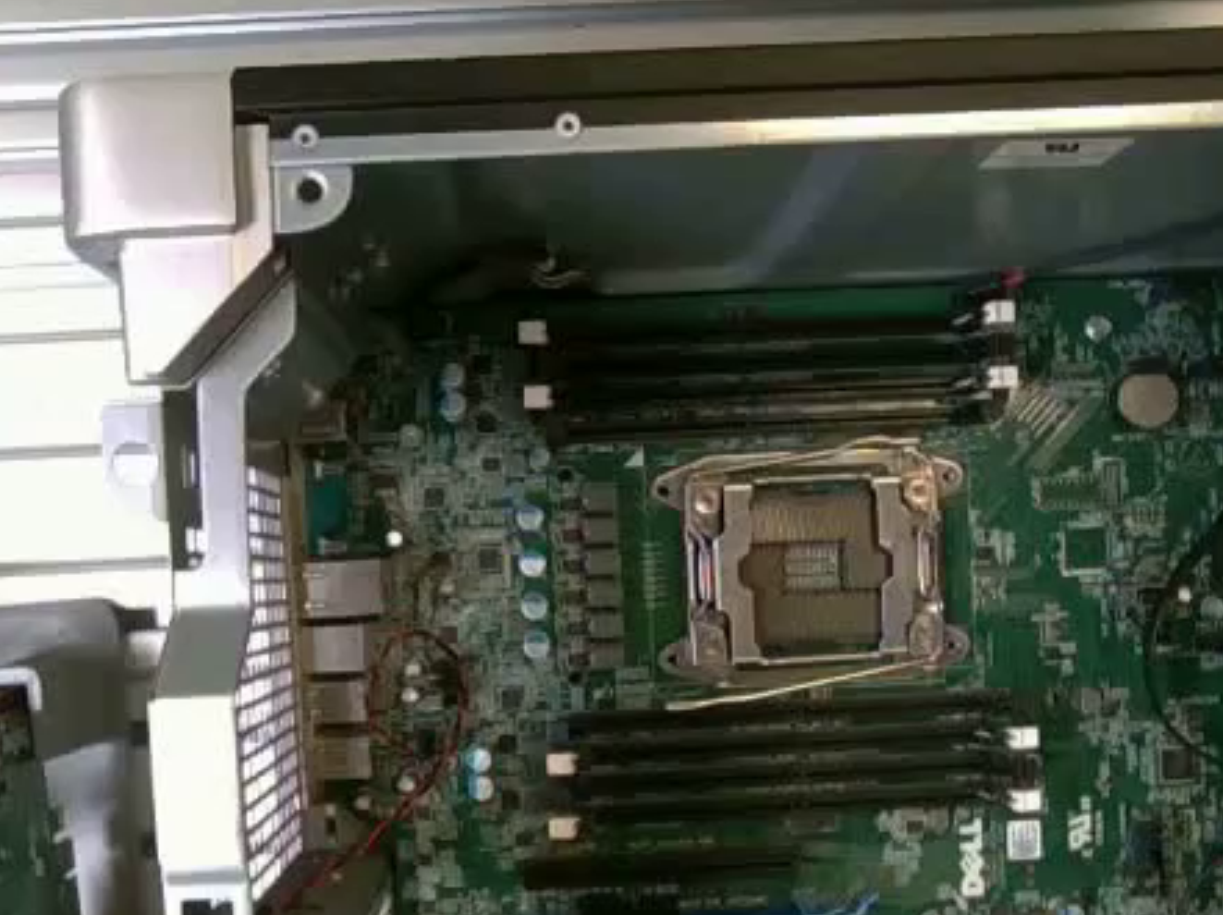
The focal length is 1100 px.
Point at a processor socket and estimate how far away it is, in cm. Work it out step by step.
Location: (813, 544)
Endpoints: (689, 570), (941, 549)
Apparent span = √((941 − 689)² + (570 − 549)²) = 253 px
Actual span ≈ 8.2 cm
Distance from the camera = focal length × actual span / apparent span = 1100 × 8.2 / 253 = 35.7 cm
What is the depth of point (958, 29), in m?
0.366
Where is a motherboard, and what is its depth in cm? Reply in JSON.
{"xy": [733, 600], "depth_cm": 35.0}
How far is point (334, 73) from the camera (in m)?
0.206
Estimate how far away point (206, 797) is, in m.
0.209
